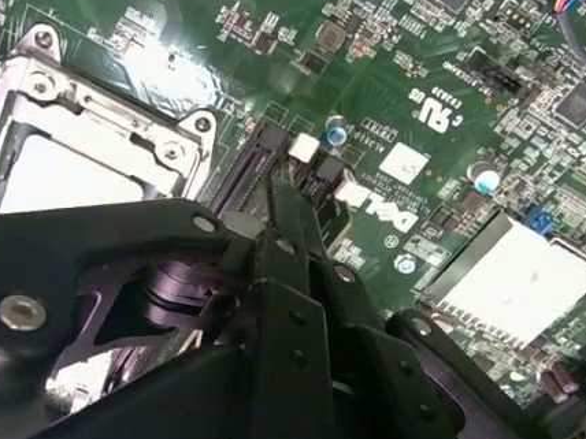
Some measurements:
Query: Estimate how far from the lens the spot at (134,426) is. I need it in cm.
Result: 6.7
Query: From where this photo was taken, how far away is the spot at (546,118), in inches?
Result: 7.3
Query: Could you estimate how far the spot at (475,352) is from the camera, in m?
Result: 0.239
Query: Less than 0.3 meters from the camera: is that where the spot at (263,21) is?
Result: Yes.
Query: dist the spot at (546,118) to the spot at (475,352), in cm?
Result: 10.5
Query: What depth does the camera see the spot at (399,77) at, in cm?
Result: 17.7
